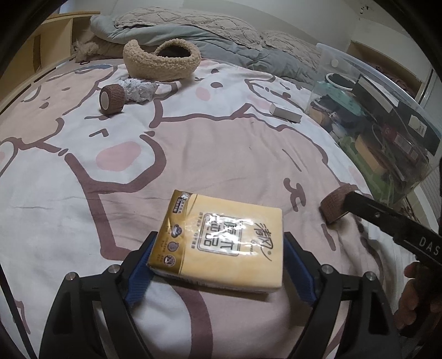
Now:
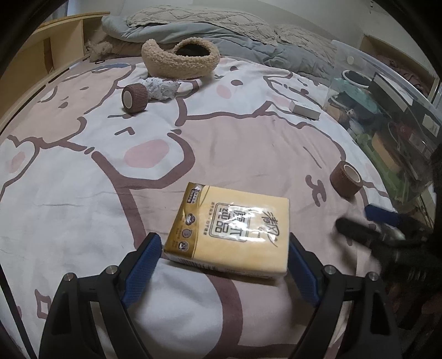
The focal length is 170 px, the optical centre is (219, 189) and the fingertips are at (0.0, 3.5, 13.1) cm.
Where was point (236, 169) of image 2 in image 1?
[209, 173]
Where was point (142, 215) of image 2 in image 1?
[111, 221]
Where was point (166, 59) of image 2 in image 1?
[145, 59]
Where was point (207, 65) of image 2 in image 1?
[187, 67]
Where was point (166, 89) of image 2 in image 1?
[144, 90]
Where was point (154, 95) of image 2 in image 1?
[131, 96]
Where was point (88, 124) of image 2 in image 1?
[65, 126]
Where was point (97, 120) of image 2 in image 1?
[75, 121]
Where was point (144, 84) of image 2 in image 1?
[122, 85]
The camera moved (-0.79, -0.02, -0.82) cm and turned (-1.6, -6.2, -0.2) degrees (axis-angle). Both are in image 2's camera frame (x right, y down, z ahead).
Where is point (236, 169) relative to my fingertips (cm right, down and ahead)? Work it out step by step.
Match in image 1: (209, 173)
Lens distortion: small
Without the rotation = (209, 173) rotated by (1.6, 6.2, 0.2) degrees = (227, 168)
Shift in x = 227 − 236 = -9 px, too small to triangulate
Estimated depth ≈ 15.9 cm
Right of the camera = (x − centre x) × depth ÷ focal length = (236 − 219) × 15.9 ÷ 170 = 1.6 cm
Down from the camera = (y − centre y) × depth ÷ focal length = (169 − 189) × 15.9 ÷ 170 = -1.9 cm
Offset = (right, down, depth) − fingertips = (1.6, -1.9, 15.9) − (0.0, 3.5, 13.1) = (1.6, -5.4, 2.8) cm
If I closed now, would that point be between the fingertips? no
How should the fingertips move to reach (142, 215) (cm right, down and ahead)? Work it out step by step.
Match in image 1: (111, 221)
Lens distortion: too large to triangulate
Estimated depth ≈ 11.8 cm
Right of the camera ≈ -5.8 cm
Down from the camera ≈ 1.9 cm
Offset = (right, down, depth) − fingertips = (-5.8, 1.9, 11.8) − (0.0, 3.5, 13.1) = (-5.8, -1.6, -1.3) cm
If I closed now, would that point be between the fingertips? no
